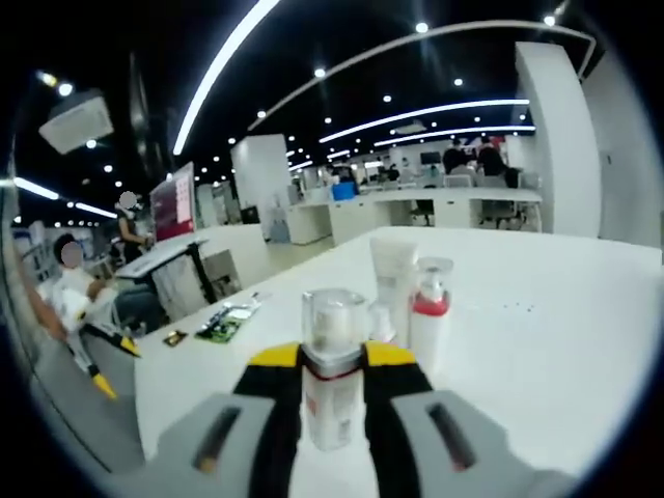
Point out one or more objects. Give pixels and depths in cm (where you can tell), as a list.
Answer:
- white table [540,342]
- white tube [392,280]: 22.5 cm
- clear-capped bottle [332,363]
- red-collared pump bottle [430,311]: 18.9 cm

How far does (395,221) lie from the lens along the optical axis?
296.8 centimetres

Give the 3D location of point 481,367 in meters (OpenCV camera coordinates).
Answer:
(0.204, 0.164, 0.210)

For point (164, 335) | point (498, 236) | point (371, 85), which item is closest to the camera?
point (164, 335)

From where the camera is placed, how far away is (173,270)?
1.421 meters

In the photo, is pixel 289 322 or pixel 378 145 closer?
pixel 289 322

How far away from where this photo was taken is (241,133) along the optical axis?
4121mm

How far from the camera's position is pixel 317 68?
2.088m

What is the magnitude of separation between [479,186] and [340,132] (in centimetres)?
380.1

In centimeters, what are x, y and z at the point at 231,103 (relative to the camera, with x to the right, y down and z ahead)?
(-167.7, -241.0, 275.9)

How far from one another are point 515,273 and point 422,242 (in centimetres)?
39.1

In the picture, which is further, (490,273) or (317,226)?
(317,226)

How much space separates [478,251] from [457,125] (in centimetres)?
591.7

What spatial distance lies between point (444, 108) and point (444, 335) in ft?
16.963

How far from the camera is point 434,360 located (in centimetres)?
20.1

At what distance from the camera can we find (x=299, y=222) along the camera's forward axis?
149.49 inches

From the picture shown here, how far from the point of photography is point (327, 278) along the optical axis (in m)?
0.614

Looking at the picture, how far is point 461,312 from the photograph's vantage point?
33.7 centimetres
